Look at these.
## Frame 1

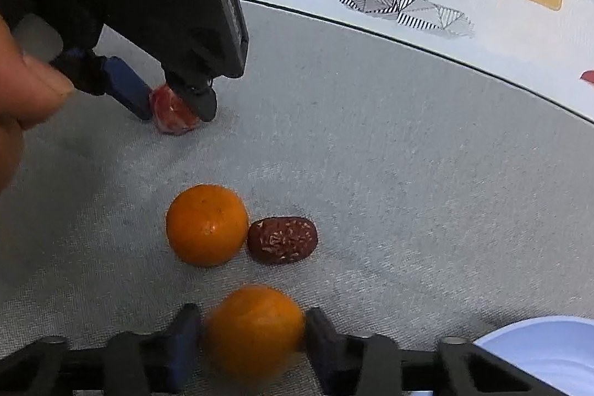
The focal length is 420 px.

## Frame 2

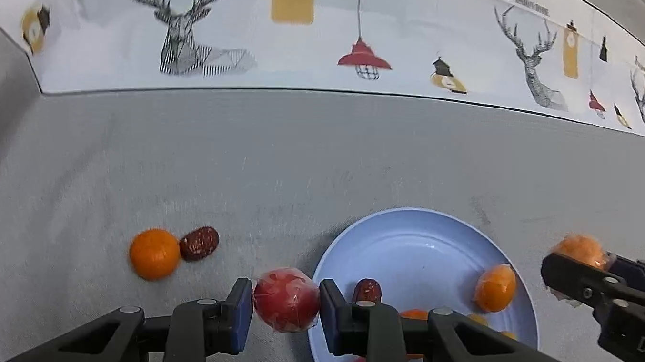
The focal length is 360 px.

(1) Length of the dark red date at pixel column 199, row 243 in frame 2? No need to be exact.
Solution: Probably 33 mm.
